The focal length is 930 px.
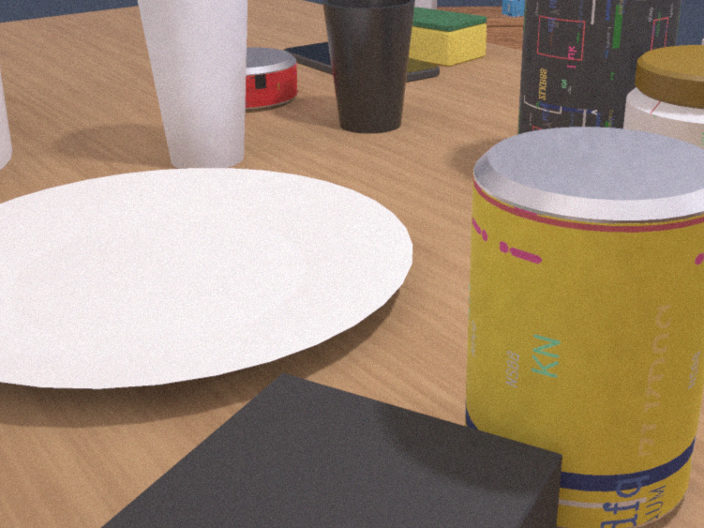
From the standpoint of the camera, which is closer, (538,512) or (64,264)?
(538,512)

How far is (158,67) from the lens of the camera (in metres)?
0.581

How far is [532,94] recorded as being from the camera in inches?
20.87

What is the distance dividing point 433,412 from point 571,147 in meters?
0.119

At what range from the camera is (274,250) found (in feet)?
1.568

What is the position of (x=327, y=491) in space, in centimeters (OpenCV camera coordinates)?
(-0.7, 6.2, 25.4)

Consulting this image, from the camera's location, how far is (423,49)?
86.7 cm

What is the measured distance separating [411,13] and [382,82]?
0.051 meters

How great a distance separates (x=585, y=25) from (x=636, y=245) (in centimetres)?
28.2

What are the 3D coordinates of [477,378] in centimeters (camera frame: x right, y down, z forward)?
(3.9, 3.6, 29.0)

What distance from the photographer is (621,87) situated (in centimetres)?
50.3

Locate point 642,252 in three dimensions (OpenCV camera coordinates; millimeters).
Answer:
(76, -3, 243)

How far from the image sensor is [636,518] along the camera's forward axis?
0.282 metres

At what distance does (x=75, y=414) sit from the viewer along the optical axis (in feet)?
1.162

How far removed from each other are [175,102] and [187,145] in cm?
2.9

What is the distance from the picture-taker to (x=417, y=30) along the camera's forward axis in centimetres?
86.4

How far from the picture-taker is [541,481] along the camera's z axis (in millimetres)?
256

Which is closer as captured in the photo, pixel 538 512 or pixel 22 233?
pixel 538 512

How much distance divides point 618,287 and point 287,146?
427 millimetres

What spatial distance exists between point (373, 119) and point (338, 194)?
0.531 ft
